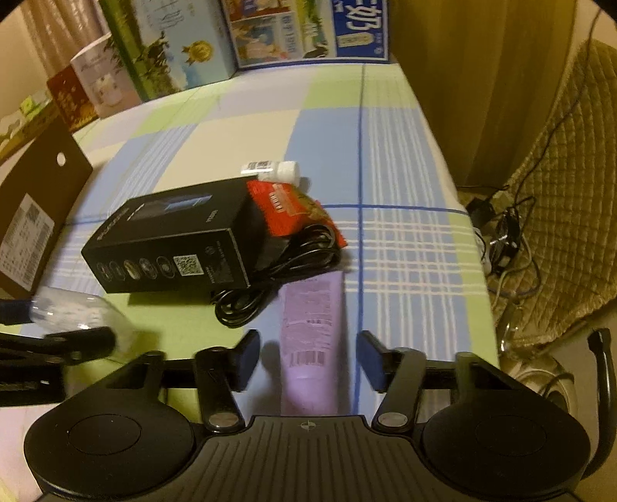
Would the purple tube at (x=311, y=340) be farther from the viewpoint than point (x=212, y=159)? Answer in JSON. {"estimate": false}
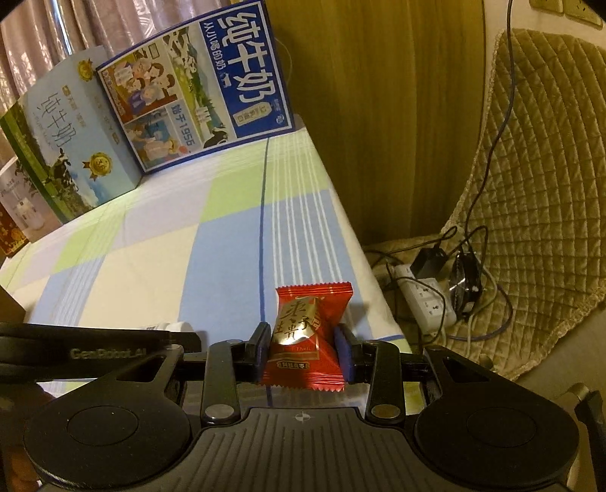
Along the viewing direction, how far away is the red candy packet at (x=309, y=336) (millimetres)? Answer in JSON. {"estimate_mm": 127}
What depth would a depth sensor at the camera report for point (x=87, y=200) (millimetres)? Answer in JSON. {"estimate_mm": 397}
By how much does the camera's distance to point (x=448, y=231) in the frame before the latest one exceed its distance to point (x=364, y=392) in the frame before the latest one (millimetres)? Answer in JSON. {"estimate_mm": 51}
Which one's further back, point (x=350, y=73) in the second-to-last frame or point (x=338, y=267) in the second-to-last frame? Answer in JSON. {"estimate": "point (x=350, y=73) in the second-to-last frame"}
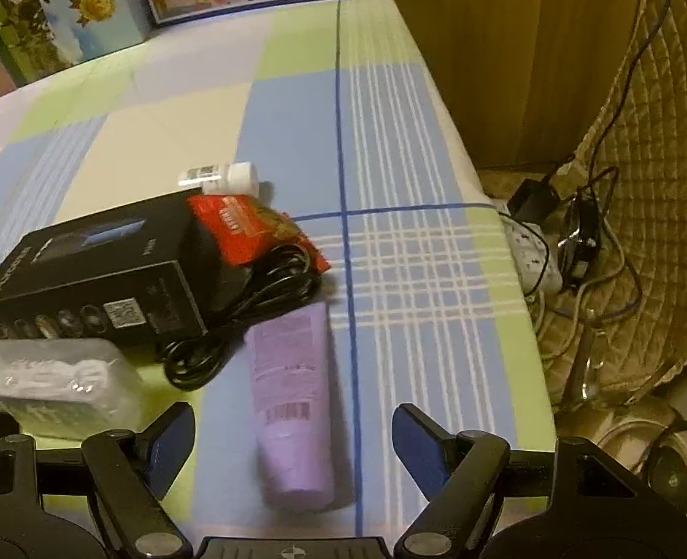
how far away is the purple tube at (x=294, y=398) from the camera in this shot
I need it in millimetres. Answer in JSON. {"estimate_mm": 186}
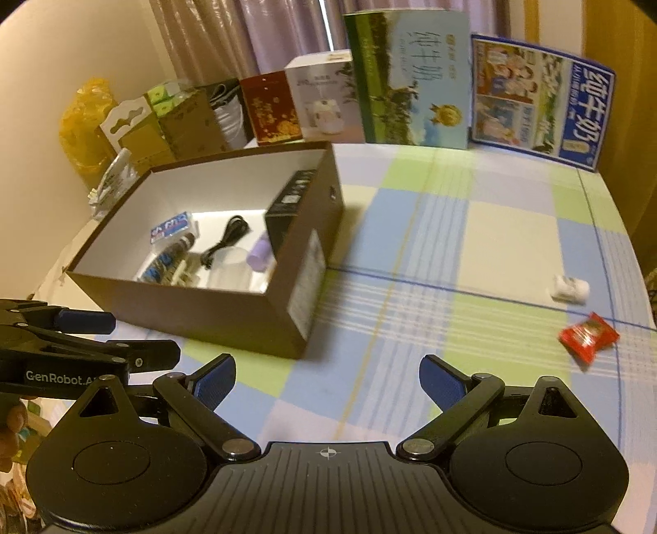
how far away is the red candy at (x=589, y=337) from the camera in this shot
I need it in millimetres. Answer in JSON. {"estimate_mm": 229}
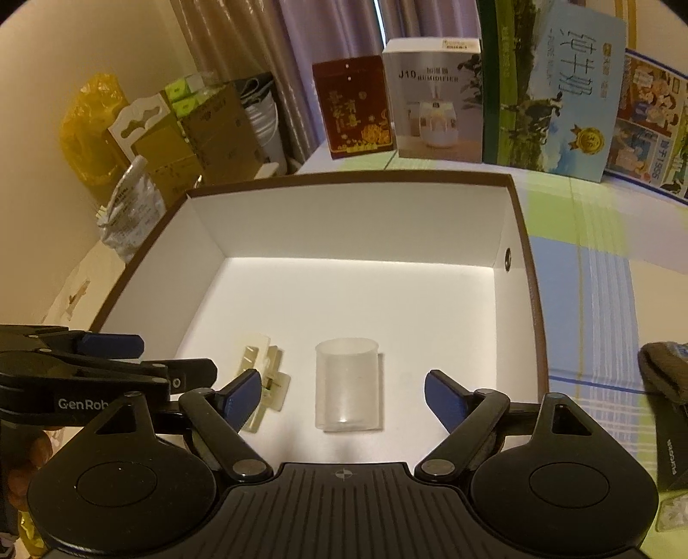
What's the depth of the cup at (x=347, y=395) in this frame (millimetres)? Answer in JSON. {"estimate_mm": 253}
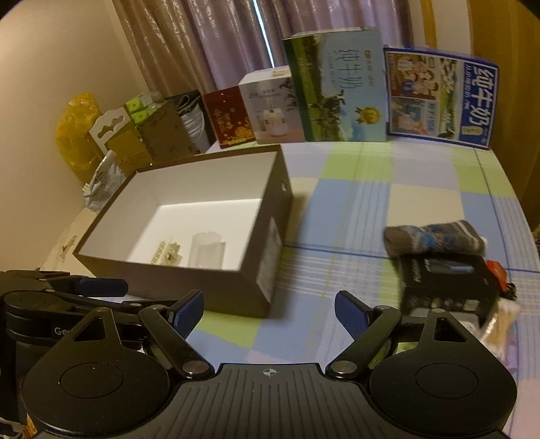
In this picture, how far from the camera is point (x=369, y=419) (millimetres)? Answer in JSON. {"estimate_mm": 39}
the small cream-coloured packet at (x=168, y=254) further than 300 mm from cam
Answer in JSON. {"estimate": true}
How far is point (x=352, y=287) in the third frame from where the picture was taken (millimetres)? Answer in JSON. {"estimate_mm": 247}
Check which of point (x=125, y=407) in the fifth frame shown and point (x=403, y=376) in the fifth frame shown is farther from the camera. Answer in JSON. {"estimate": "point (x=403, y=376) in the fifth frame shown"}
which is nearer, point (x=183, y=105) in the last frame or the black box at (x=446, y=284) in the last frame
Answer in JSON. {"estimate": "black box at (x=446, y=284) in the last frame"}
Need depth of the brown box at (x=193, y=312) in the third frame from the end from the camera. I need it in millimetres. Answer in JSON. {"estimate_mm": 284}
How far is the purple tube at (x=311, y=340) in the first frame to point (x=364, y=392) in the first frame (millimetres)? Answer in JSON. {"estimate_mm": 46}
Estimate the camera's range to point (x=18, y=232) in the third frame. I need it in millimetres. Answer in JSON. {"estimate_mm": 303}
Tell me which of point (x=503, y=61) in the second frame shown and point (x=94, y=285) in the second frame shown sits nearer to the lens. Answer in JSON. {"estimate": "point (x=94, y=285) in the second frame shown"}
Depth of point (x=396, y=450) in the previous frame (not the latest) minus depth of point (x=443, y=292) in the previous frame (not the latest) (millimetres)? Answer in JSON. {"estimate_mm": -77}
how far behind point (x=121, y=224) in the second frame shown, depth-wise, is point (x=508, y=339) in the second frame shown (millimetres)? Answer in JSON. {"estimate_mm": 92}
